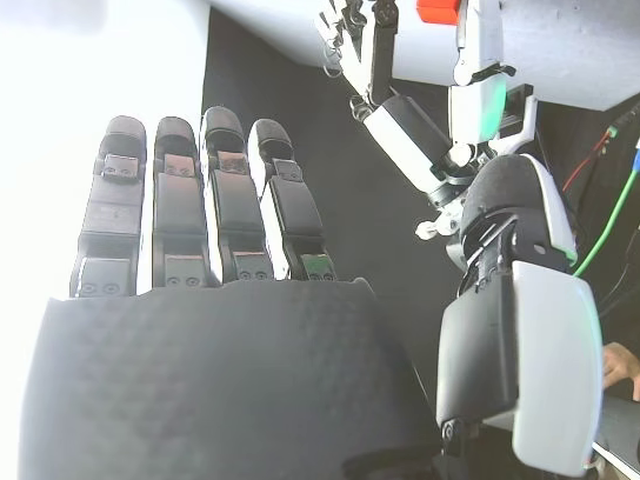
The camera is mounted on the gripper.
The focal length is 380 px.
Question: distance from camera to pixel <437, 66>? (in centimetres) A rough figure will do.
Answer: 72

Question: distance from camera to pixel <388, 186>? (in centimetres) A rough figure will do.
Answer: 104

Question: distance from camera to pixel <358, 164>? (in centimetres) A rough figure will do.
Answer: 103

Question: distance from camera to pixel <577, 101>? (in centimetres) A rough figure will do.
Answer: 70

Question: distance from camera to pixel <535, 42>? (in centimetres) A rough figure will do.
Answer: 51

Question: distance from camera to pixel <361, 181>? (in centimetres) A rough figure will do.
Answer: 103

